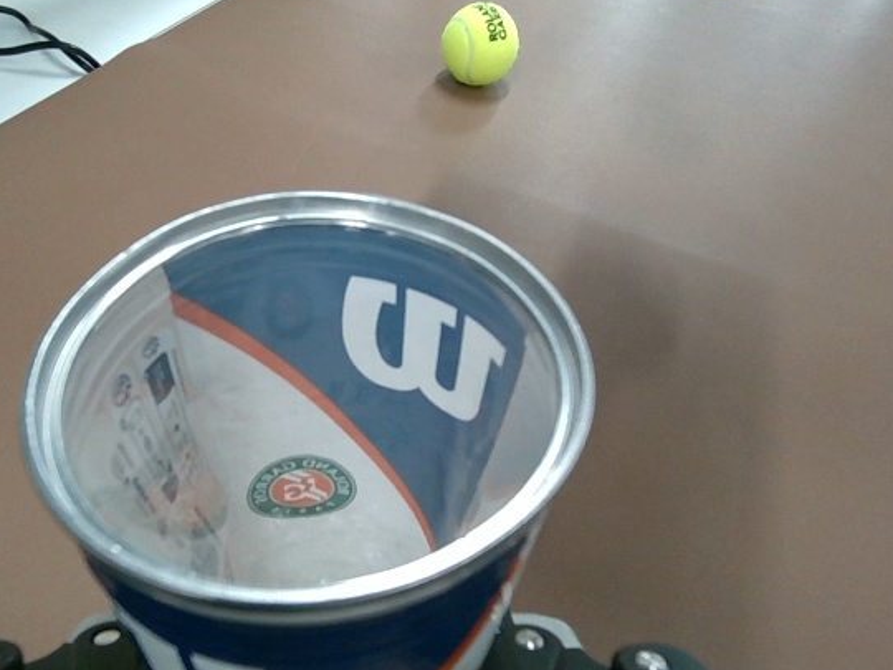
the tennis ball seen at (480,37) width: 66 mm.
